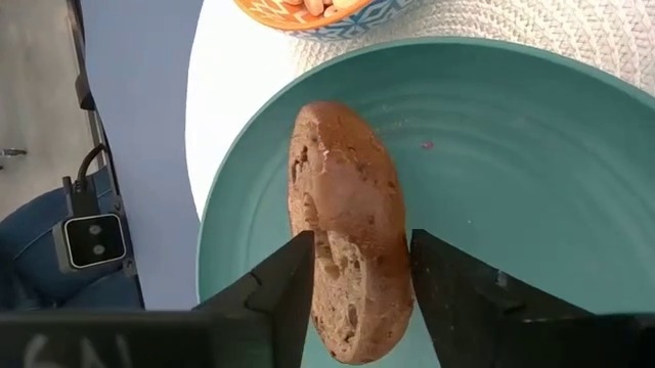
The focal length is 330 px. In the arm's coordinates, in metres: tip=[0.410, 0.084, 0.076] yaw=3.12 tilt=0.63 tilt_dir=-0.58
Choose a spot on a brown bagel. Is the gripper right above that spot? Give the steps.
Brown bagel: pixel (348, 214)
Where the gripper would land: (362, 241)
Error right in the picture ≈ 0.002 m
Error up in the picture ≈ 0.011 m
Picture right, in the arm's axes = (cos(yaw), sin(yaw)) = (cos(3.12), sin(3.12)) = (-1.000, 0.022)
Picture up, in the arm's axes = (-sin(yaw), cos(yaw)) = (-0.022, -1.000)
Move = error right × picture right + error up × picture up = 0.002 × (-1.000, 0.022) + 0.011 × (-0.022, -1.000) = (-0.002, -0.011) m
New position = tip + move = (0.410, 0.084) + (-0.002, -0.011) = (0.408, 0.073) m
Distance to move = √((-0.002)² + (-0.011)²) = 0.011 m
Lined up (within 0.02 m)? 0.011 < 0.02, so yes
